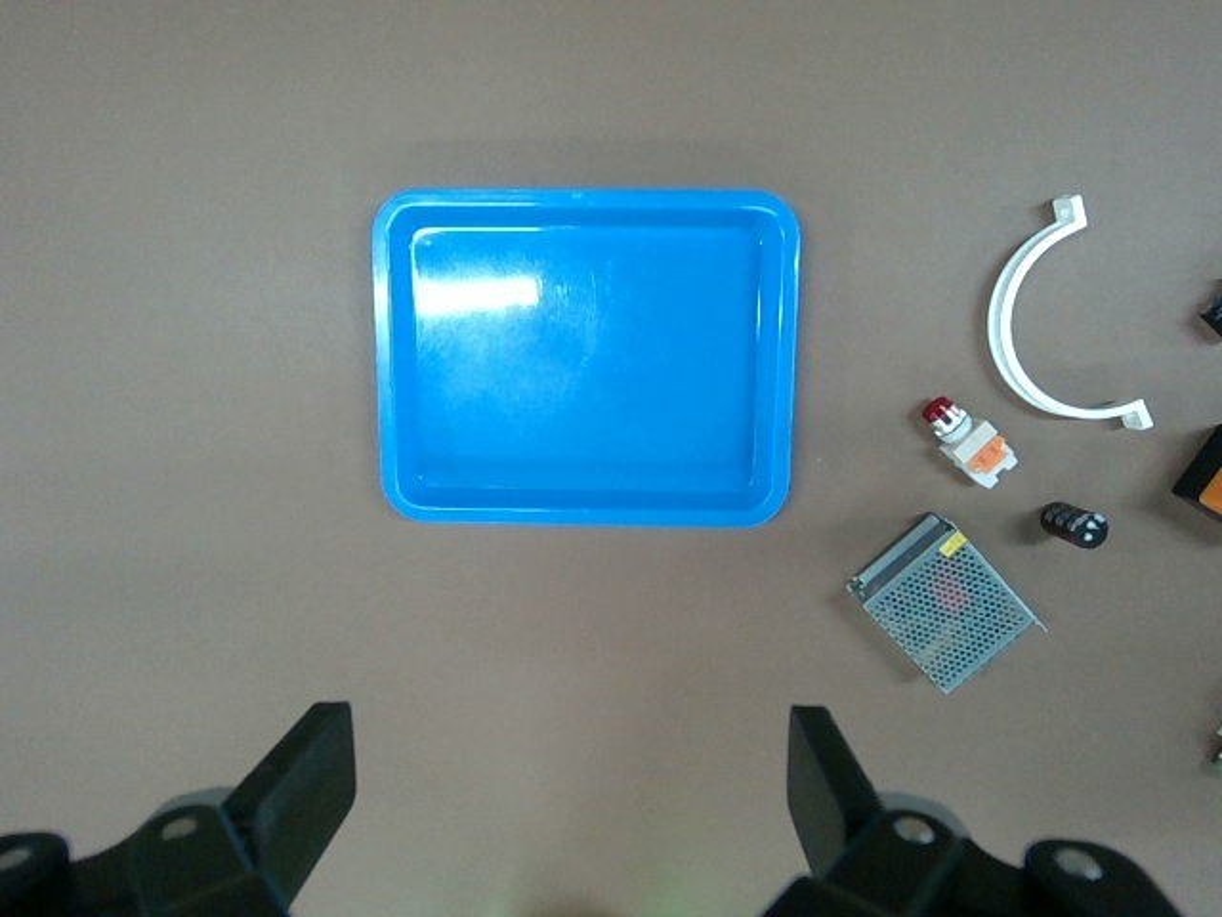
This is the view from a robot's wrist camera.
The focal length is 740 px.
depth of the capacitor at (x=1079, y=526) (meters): 0.585
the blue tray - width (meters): 0.334
